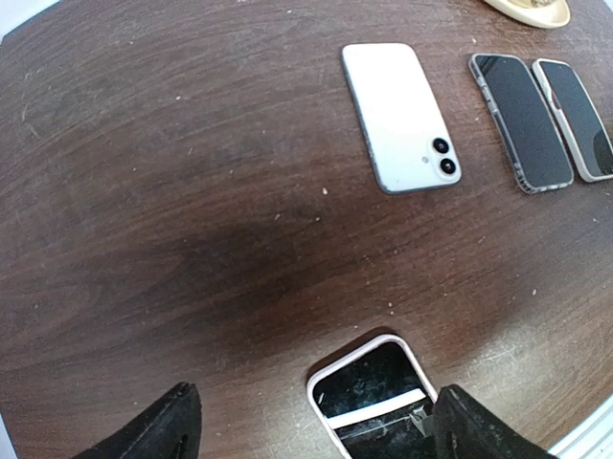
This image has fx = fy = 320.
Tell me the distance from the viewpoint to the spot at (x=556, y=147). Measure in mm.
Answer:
Roughly 246 mm from the viewpoint.
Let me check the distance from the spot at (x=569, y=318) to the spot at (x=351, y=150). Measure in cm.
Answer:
About 24.7 cm, straight-line.
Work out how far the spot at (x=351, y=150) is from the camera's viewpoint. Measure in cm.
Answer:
Somewhere near 24.1 cm.
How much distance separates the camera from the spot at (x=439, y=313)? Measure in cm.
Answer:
22.1 cm or so.
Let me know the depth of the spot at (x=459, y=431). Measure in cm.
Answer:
It's 7.4 cm away.
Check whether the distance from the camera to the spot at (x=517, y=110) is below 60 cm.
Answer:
Yes
